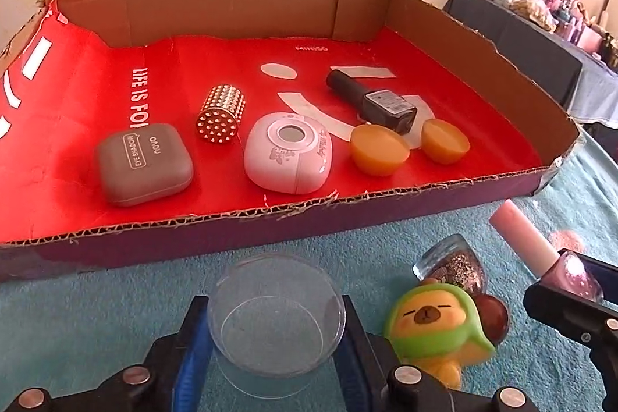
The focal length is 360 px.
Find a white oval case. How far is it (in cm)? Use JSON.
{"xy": [288, 161], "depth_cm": 17.4}
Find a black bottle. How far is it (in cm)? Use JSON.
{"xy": [375, 100], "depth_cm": 23.5}
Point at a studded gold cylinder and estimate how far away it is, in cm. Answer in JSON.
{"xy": [222, 114], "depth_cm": 19.5}
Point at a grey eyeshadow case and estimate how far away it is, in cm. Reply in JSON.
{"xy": [145, 171], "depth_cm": 16.6}
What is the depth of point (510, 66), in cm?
21.8
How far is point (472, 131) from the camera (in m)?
0.258
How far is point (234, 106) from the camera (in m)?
0.203
